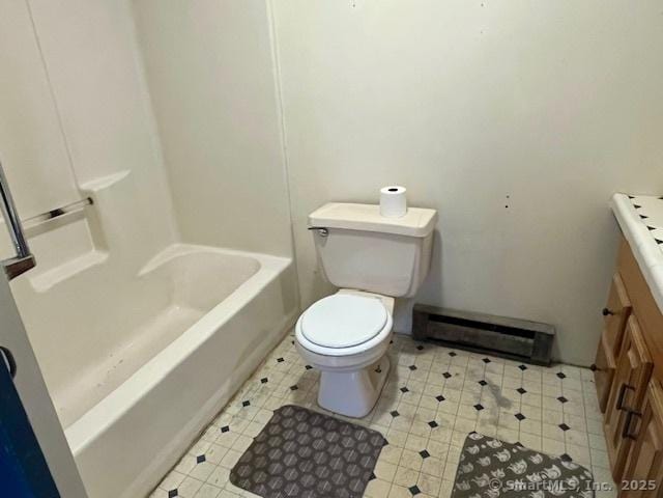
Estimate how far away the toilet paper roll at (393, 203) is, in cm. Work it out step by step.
Endpoints: (393, 185), (393, 217)
True size ~ 12.8 cm
Apparent size = 217 - 185 = 32 px
Focal length ~ 440 px
Distance from the camera = focal length * true size / apparent size = 440 * 12.8 / 32 = 176.0 cm
